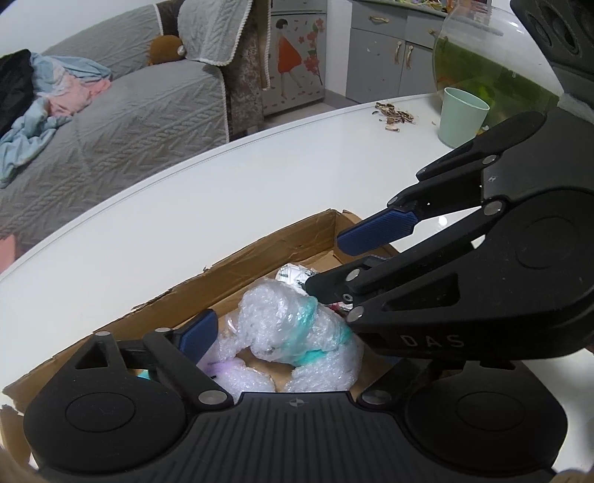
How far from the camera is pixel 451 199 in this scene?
11.9 cm

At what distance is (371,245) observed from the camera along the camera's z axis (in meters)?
0.154

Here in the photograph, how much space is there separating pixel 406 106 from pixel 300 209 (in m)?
0.355

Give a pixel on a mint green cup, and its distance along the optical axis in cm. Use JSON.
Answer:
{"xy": [462, 117], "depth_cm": 30.8}

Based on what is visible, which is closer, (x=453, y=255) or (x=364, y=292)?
(x=453, y=255)

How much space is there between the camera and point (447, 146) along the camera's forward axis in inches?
14.09

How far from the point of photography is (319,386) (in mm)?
126

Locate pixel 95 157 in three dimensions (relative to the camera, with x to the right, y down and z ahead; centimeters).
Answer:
(-65.9, -31.5, 68.5)

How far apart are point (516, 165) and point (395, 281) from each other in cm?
6.7

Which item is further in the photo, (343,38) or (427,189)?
(343,38)

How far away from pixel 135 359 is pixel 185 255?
6.37 inches

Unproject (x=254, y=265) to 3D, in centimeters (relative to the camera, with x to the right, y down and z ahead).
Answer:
(-3.0, 0.8, 18.9)

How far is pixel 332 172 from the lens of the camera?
30.3 centimetres

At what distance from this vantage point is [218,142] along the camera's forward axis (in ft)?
3.204

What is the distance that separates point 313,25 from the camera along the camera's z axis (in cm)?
99.8

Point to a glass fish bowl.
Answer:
(494, 63)

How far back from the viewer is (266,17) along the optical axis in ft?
2.351

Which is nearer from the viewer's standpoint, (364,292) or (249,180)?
(364,292)

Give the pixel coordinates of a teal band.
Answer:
(304,320)

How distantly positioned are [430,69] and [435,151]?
83.4 cm
